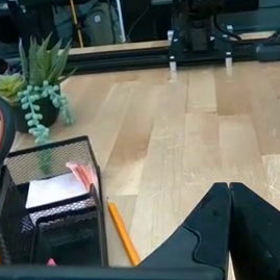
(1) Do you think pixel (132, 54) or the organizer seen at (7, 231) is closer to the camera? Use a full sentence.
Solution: Comparing pixel (132, 54) and the organizer seen at (7, 231), the smaller distance from the camera belongs to the organizer seen at (7, 231).
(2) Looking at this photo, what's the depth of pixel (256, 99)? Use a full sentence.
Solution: From the viewpoint of this photo, pixel (256, 99) is 49.9 cm away.
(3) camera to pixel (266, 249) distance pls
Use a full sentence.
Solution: Pixel (266, 249) appears at a camera distance of 6.2 cm.
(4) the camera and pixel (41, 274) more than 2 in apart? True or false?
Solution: False
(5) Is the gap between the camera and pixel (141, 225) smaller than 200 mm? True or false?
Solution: False
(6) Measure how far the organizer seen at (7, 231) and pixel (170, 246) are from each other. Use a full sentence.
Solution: The segment joining the organizer seen at (7, 231) and pixel (170, 246) has a length of 21.7 cm.
